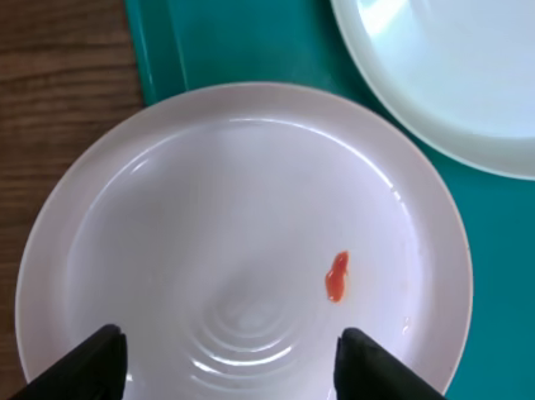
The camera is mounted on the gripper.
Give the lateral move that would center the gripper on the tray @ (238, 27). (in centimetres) 0.4 right
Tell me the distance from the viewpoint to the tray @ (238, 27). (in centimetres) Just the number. 17.6
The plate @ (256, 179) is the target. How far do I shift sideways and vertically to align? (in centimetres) 1.2 right, 0.3 up
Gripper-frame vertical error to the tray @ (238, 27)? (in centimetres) 6.2 up
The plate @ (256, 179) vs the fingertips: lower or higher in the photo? higher
